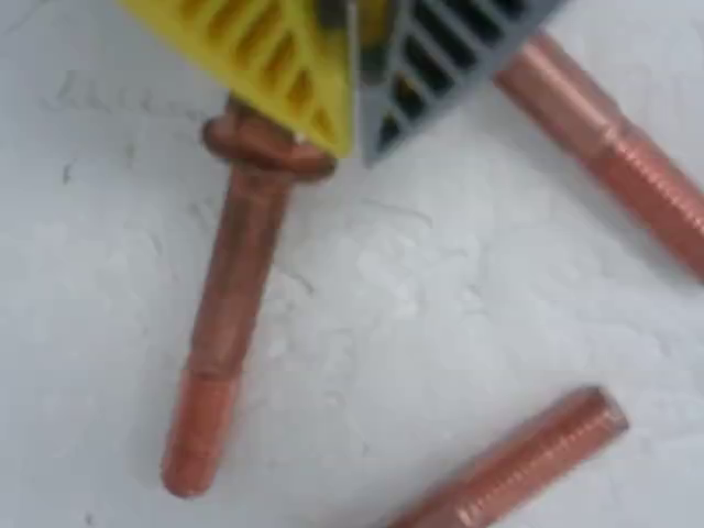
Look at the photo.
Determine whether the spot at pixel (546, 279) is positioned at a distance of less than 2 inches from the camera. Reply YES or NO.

NO

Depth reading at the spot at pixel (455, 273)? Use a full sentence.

From the lens, the spot at pixel (455, 273) is about 4.9 inches away.

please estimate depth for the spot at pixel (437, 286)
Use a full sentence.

The spot at pixel (437, 286) lies at roughly 4.9 inches from the camera.

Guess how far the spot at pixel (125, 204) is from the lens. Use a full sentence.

Seen from the camera, the spot at pixel (125, 204) lies at a depth of 4.8 inches.

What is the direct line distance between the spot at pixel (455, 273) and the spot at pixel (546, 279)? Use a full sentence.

The distance of the spot at pixel (455, 273) from the spot at pixel (546, 279) is about 0.9 inches.

